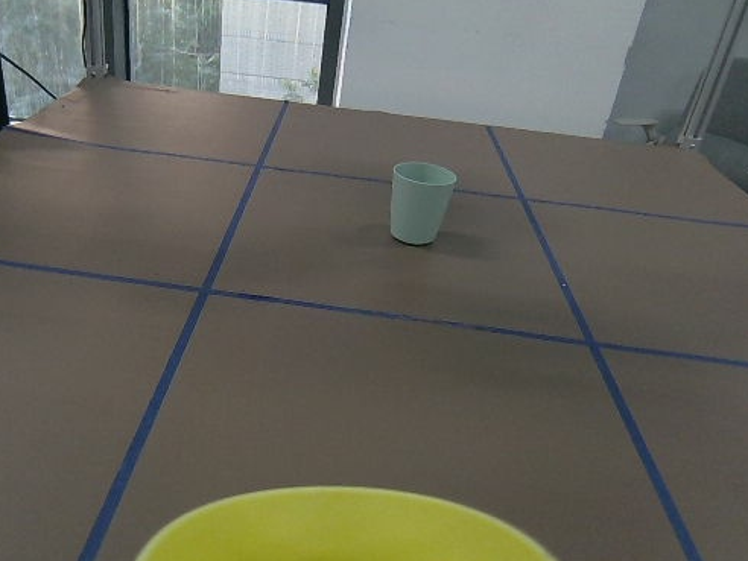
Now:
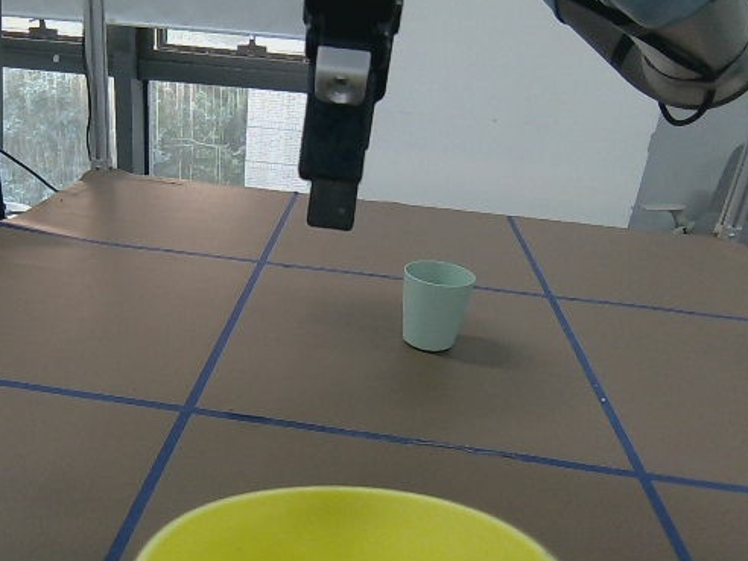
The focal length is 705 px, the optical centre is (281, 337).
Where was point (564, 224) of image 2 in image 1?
[539, 133]
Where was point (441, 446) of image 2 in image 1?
[424, 321]
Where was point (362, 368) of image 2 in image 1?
[355, 259]
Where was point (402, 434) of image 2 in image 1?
[390, 311]
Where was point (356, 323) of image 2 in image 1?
[348, 220]
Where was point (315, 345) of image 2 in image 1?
[312, 239]
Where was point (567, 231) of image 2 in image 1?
[541, 140]
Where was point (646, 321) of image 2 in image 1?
[607, 221]
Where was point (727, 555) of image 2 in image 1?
[656, 403]
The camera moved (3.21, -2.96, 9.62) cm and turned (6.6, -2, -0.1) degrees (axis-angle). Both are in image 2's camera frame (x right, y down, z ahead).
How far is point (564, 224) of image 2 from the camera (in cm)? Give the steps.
Same point in image 1: (539, 133)
Lens distortion: small
Without the rotation = (539, 133) rotated by (-6.6, 2, 0.1) degrees = (560, 217)
Disparity in y = 217 - 224 = -7 px, too small to triangulate
Depth ≈ 129.6 cm
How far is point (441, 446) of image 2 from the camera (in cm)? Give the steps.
Same point in image 1: (424, 321)
Lens distortion: small
Without the rotation = (424, 321) rotated by (-6.6, 2, 0.1) degrees = (450, 403)
Disparity in y = 403 - 446 = -43 px
Pixels from centre = 403 - 337 = 66 px
Depth = (focal length * move down - pixels from centre * move ahead) / disparity = (705 * (-2.96) - 66 * 9.62) / (-43) = (-2086.8 - 634.92) / (-43) = -2721.72 / (-43) = 63.3 cm
